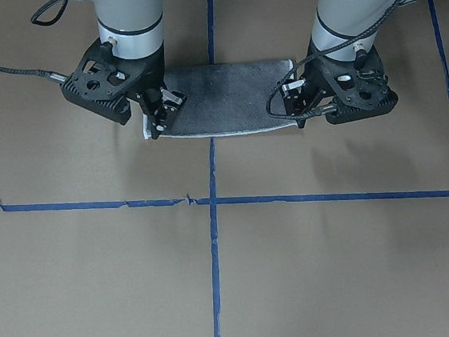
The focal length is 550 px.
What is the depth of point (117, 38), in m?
0.628
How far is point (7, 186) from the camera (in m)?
0.830
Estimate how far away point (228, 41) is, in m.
0.952
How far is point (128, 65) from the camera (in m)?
0.665
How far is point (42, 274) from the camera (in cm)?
78.2
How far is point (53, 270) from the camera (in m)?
0.782
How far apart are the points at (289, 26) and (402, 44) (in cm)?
20.2
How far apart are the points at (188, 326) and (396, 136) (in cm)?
43.1
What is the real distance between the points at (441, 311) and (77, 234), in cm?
53.4
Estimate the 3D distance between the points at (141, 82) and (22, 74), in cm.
32.9
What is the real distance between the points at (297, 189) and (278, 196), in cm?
3.2
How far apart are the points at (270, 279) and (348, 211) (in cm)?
15.8
